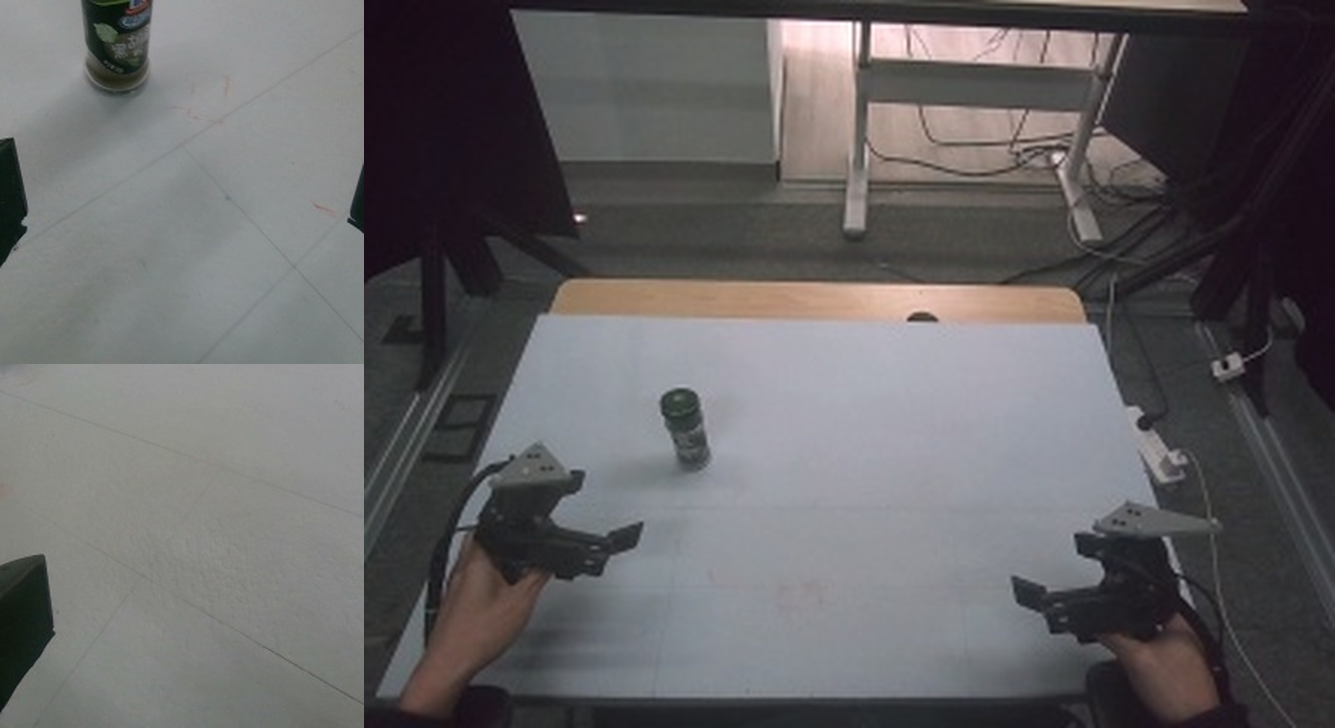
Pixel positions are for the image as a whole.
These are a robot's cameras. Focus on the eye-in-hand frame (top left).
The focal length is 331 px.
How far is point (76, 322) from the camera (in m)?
0.145
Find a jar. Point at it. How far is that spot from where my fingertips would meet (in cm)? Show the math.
Where the fingertips would meet: at (183, 167), depth: about 10.8 cm
Jar: at (117, 45), depth: about 17.5 cm
Forward = object depth - fingertip depth = 17.5 - 10.8 = 6.7 cm
Right of the fingertips: about -3.2 cm
Down from the fingertips: about -6.8 cm
Distance = sqrt(forward^2 + right^2 + down^2) = sqrt(6.7^2 + (-3.2)^2 + (-6.8)^2) = 10.1 cm
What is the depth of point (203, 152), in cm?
19.6
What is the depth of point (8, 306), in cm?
14.4
